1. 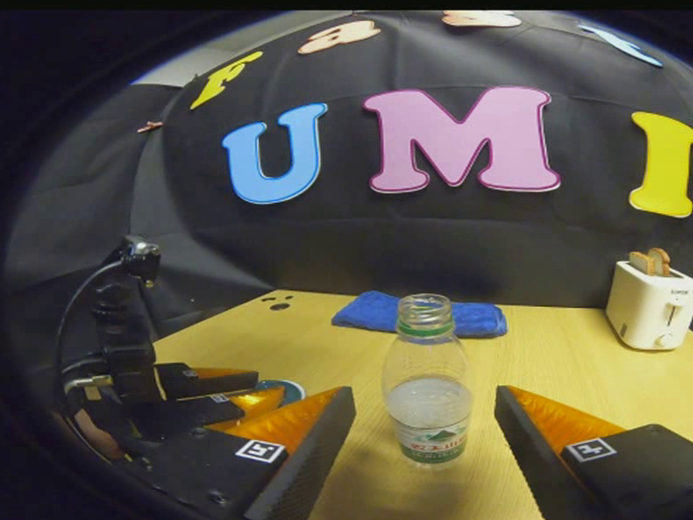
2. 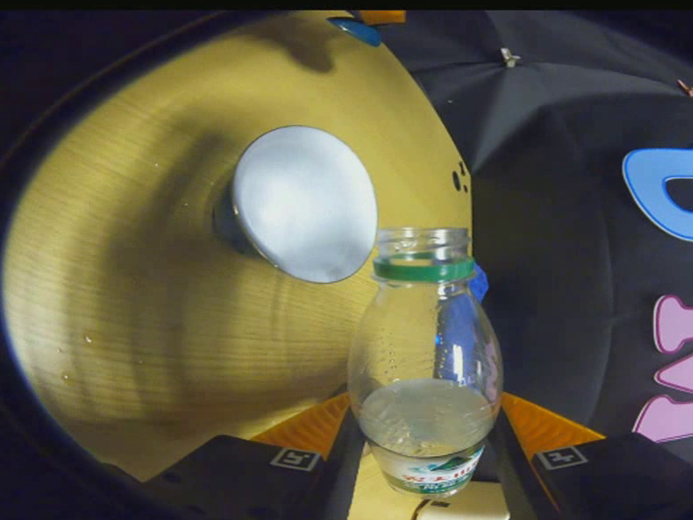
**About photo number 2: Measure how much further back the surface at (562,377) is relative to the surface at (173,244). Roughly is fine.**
279 mm

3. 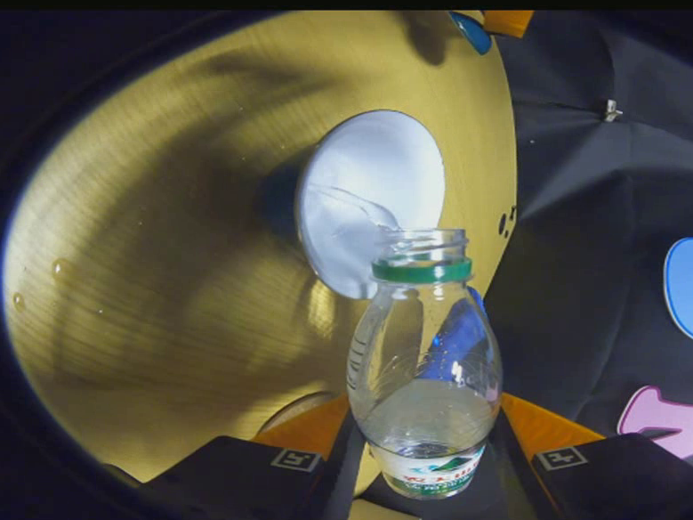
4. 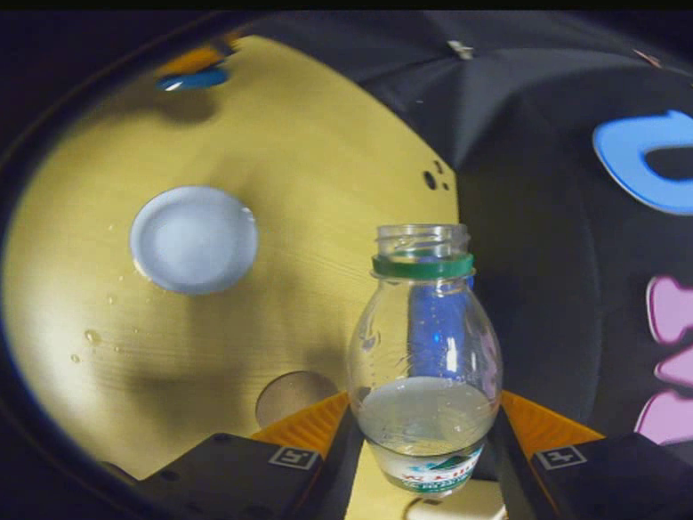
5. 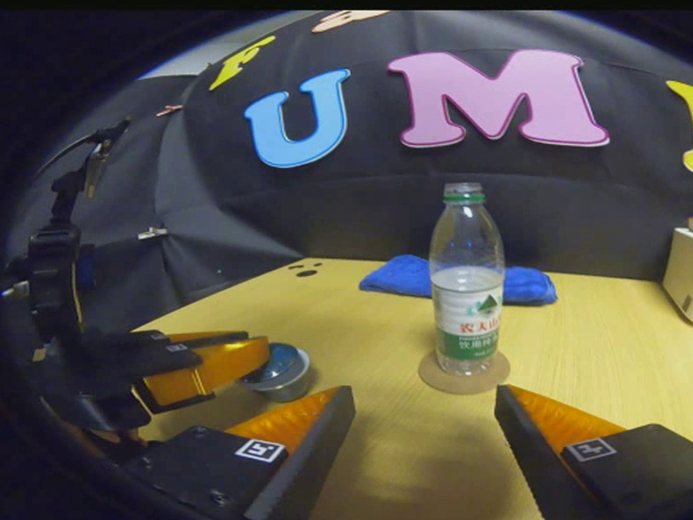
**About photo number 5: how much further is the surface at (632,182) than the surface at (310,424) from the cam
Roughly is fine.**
269 mm

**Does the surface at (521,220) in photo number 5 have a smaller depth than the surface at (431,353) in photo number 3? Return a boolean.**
false

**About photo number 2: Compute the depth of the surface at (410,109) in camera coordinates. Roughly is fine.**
419 mm

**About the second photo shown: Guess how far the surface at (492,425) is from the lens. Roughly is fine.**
91 mm

